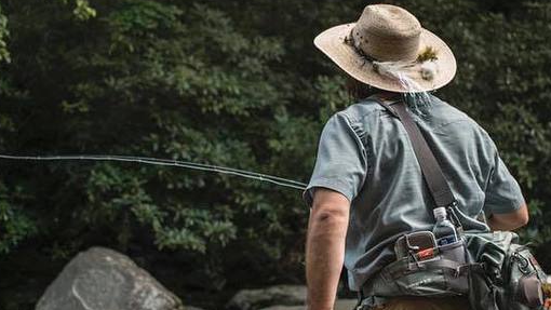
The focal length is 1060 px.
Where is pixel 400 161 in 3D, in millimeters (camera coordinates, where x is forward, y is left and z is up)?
(3034, -355, -19)

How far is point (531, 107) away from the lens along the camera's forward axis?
12991 millimetres

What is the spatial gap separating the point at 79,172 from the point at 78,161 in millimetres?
131

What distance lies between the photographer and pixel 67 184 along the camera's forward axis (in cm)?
1290

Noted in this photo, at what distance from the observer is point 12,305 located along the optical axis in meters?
13.1

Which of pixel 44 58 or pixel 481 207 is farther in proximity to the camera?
pixel 44 58

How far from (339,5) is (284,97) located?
2.14 m

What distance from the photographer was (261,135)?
13271 mm

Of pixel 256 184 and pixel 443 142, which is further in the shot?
pixel 256 184

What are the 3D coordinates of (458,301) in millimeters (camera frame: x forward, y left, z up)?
(2994, -518, -415)

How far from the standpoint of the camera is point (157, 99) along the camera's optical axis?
1291 centimetres

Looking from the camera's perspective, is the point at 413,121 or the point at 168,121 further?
the point at 168,121

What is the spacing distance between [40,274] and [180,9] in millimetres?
4021

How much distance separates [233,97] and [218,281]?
98.4 inches

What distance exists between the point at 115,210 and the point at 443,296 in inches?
388

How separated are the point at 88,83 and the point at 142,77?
0.73 m

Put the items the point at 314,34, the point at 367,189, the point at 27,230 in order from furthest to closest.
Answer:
the point at 314,34 → the point at 27,230 → the point at 367,189

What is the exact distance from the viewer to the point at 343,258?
2.91m

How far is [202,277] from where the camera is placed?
47.0 feet

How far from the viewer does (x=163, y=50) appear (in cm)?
1303

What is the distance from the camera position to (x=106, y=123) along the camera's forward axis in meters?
13.0

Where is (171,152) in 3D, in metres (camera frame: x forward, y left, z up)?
(12.51, 1.23, 0.02)

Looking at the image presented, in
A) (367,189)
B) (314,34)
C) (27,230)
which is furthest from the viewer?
(314,34)
